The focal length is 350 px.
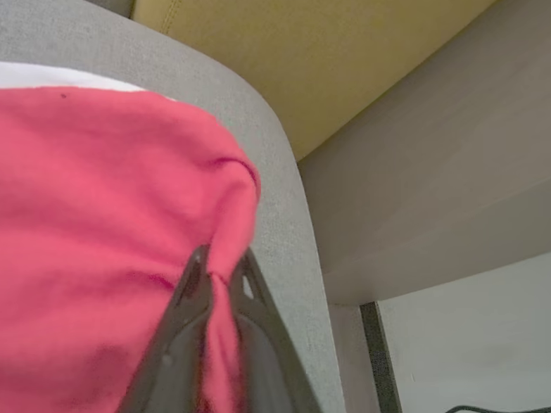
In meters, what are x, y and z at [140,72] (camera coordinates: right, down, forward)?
(-0.091, -0.091, 0.227)

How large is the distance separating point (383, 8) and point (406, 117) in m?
0.171

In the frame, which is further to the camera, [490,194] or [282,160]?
[490,194]

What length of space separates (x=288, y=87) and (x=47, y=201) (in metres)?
0.339

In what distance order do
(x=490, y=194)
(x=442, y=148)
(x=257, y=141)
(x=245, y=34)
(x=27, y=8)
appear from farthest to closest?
(x=442, y=148), (x=490, y=194), (x=245, y=34), (x=257, y=141), (x=27, y=8)

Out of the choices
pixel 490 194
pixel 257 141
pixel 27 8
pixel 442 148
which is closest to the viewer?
pixel 27 8

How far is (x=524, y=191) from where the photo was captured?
1.241 feet

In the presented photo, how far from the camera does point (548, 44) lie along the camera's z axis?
37.3cm

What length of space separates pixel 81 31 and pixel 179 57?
2.97 inches

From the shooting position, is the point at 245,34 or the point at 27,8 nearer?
the point at 27,8

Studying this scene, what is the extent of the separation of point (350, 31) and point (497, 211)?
24.6 centimetres

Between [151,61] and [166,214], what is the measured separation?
162mm

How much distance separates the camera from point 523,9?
1.282 ft

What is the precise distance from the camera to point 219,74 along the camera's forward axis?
29.3cm

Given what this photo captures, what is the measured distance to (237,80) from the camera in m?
0.312

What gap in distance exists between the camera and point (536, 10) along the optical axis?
381 mm

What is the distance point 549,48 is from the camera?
0.371 metres

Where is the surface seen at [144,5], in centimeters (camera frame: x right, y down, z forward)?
(-14.4, -22.4, 37.5)

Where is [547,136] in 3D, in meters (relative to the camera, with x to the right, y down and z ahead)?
(0.252, -0.065, 0.366)

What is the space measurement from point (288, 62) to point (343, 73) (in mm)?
65

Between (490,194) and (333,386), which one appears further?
(490,194)

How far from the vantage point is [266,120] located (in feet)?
0.991

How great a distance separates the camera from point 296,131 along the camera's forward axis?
0.479 metres
